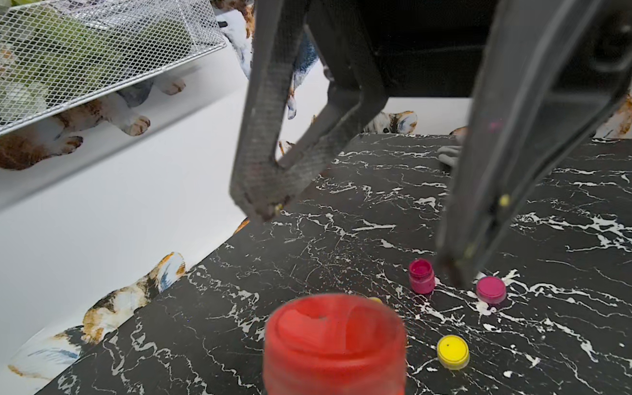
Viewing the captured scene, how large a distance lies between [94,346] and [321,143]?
64.6cm

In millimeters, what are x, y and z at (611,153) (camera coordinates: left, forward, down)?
(-513, 525, -71)

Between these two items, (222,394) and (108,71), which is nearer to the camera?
(222,394)

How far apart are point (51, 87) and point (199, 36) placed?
8.78 inches

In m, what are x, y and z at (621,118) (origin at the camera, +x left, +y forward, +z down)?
(-0.602, 0.598, -0.145)

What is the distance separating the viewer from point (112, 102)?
1.964ft

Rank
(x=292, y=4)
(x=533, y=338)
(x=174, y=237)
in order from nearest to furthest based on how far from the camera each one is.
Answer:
(x=292, y=4) → (x=533, y=338) → (x=174, y=237)

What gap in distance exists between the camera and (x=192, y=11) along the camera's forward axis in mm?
566

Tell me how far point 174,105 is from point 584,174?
74.8 cm

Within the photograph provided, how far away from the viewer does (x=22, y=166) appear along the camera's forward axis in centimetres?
52.9

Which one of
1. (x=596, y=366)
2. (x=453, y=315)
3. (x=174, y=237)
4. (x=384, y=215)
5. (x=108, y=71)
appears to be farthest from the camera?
(x=174, y=237)

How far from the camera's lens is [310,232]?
62.7 cm

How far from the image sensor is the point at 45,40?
0.428 meters

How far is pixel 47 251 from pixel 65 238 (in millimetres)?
30

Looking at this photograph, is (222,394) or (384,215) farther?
(384,215)

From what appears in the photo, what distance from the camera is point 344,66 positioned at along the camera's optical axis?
0.347 feet

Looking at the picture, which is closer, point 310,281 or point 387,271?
point 387,271

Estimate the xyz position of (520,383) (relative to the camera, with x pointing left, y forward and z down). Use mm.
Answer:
(-203, 296, 173)

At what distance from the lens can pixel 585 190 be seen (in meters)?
0.476

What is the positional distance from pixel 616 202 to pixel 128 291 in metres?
0.831

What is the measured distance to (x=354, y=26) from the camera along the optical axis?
101 mm

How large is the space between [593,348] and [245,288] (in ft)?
1.562

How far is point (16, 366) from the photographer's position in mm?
539
